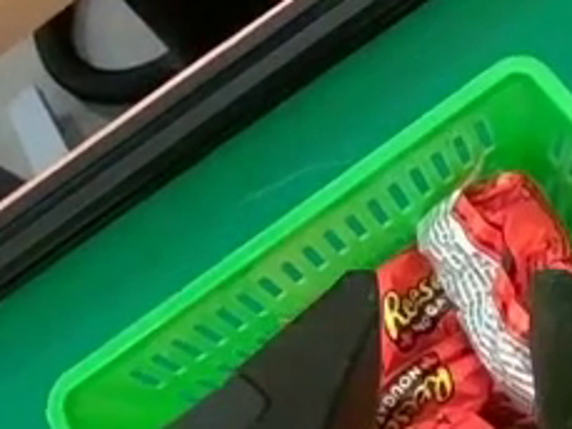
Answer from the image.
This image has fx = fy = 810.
> Tell me if the surface at (128,56) is nearer to the camera than 1900 mm.
yes
> Which one's further back, the surface at (48,332) or the surface at (515,387)?
surface at (48,332)
> For this image, determine the depth of the surface at (495,195). Answer in mm. Just the number.
206
> In this picture, how far from the camera is the surface at (390,382)? Answer in mm. Just the number.
210
